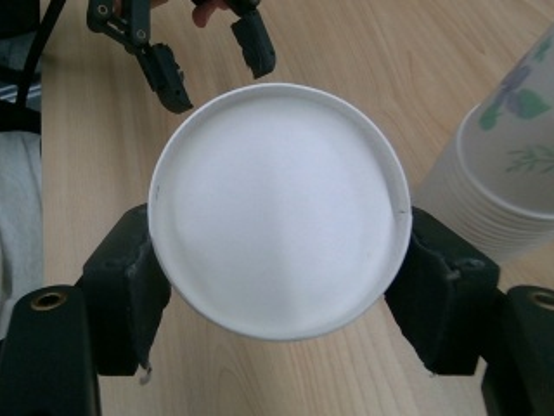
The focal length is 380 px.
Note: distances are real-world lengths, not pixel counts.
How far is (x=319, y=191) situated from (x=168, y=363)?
0.217 metres

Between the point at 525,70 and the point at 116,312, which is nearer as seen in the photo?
the point at 116,312

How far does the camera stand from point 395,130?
32.1 cm

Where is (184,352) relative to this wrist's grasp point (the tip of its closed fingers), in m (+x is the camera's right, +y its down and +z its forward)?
(-0.063, 0.092, 0.143)

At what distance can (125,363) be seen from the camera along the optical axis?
71 mm

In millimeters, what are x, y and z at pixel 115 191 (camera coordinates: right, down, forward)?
(-139, -14, 310)

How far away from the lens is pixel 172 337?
0.851ft

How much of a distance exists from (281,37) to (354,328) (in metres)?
0.278

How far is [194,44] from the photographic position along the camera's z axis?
37.5 centimetres

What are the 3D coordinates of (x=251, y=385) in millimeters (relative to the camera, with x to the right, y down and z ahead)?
(-17, 117, 245)

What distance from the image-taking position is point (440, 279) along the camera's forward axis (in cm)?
7.6

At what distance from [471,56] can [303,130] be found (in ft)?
1.085

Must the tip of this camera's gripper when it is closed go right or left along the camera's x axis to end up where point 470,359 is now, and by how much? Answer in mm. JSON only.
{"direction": "right", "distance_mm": 40}

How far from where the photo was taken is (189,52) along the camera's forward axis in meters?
0.371

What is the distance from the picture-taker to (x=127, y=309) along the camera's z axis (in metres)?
0.068

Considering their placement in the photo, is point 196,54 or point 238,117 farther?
point 196,54

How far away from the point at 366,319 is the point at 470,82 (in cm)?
22.5

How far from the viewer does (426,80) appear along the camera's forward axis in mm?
341

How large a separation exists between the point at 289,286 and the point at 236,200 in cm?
2.3

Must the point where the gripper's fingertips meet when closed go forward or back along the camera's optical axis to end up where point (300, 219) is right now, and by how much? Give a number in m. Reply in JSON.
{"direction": "back", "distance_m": 0.027}

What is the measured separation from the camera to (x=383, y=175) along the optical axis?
0.088m

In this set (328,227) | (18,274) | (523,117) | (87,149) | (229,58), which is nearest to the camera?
(328,227)

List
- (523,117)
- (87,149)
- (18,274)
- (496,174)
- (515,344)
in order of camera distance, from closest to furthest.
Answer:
(515,344) < (523,117) < (496,174) < (18,274) < (87,149)

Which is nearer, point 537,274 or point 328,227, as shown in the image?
point 328,227

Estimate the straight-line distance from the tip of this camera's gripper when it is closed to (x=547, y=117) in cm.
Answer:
11.6

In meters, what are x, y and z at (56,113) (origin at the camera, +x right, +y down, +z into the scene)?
(-0.218, -0.093, 0.350)

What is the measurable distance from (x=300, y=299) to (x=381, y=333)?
196mm
